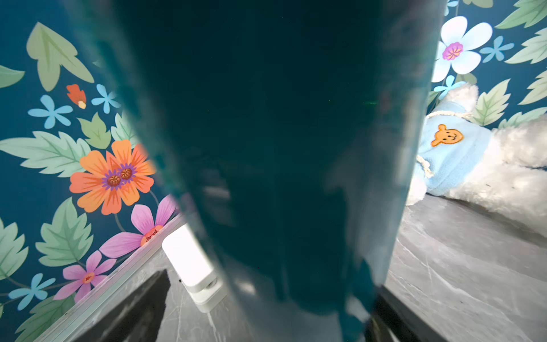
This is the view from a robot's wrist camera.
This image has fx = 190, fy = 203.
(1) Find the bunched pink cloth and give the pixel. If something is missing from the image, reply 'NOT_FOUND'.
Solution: NOT_FOUND
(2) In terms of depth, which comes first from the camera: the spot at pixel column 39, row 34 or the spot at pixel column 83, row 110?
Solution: the spot at pixel column 39, row 34
